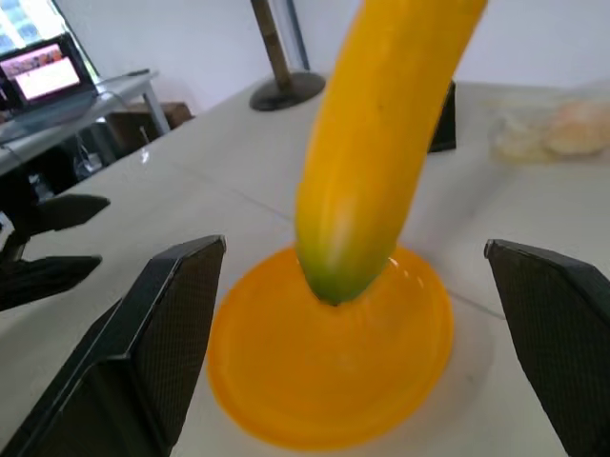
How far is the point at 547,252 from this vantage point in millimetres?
80

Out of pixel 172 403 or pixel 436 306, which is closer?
pixel 172 403

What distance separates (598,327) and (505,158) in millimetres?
437

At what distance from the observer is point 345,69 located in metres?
0.08

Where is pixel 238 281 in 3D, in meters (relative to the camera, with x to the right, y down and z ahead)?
(-0.059, 0.051, 0.362)

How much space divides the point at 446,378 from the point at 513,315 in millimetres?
195

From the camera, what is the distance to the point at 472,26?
8.3 centimetres

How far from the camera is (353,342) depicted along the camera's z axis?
0.975 feet

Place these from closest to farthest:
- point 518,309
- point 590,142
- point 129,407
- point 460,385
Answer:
point 129,407, point 518,309, point 460,385, point 590,142

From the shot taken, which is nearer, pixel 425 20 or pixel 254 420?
pixel 425 20

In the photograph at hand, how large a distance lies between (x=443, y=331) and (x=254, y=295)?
6.70 inches

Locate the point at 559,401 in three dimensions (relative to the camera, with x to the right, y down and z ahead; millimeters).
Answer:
(50, 34, 72)

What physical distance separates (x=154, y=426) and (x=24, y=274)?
0.29 meters

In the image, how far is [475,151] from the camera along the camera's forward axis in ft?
1.52

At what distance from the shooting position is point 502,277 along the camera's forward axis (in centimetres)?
9.4

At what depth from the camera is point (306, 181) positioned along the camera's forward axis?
0.269 feet

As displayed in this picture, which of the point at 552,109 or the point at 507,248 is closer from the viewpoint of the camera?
the point at 507,248

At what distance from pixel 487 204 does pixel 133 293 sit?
0.40 meters

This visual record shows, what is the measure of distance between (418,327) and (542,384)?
218mm

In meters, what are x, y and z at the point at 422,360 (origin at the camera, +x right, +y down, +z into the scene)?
(0.086, 0.093, 0.263)

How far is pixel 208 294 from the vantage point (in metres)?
0.09

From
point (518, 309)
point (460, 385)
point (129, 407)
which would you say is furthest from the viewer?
point (460, 385)

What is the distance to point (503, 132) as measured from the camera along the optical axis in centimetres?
45.9
